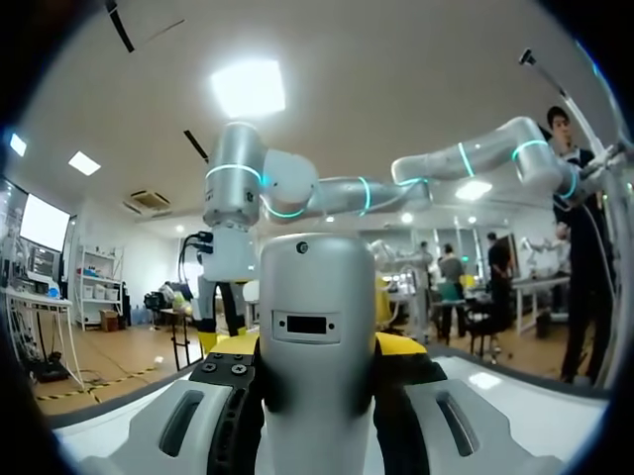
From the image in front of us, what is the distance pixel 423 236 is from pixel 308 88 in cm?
461.4

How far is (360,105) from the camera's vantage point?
176.4 cm

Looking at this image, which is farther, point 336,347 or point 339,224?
point 339,224

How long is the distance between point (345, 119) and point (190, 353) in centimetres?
341.6

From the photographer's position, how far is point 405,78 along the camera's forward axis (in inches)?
53.36

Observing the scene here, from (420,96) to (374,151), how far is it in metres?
1.068

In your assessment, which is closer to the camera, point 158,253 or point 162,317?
point 162,317

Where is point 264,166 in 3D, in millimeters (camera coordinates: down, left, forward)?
(-138, 101, 343)

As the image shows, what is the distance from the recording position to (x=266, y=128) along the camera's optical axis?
6.598 feet

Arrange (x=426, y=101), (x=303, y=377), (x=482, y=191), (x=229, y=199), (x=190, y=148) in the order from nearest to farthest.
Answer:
(x=303, y=377)
(x=229, y=199)
(x=426, y=101)
(x=190, y=148)
(x=482, y=191)

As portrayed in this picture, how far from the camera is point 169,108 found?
1351 mm

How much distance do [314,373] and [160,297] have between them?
5.473 metres

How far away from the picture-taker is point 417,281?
186.8 centimetres

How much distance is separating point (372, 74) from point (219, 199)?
75.02 inches

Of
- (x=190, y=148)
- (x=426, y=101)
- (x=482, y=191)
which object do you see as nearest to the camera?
(x=426, y=101)

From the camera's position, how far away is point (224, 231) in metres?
0.292

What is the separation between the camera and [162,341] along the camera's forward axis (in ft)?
8.248

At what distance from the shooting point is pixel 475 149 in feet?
1.285

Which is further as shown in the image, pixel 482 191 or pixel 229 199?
pixel 482 191

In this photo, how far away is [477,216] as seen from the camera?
161.83 inches

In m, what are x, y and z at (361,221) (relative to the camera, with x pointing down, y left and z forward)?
(-0.547, -0.898, 4.748)

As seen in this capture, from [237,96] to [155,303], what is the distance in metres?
4.542

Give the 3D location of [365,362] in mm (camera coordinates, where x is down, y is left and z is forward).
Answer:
(47, -17, 73)
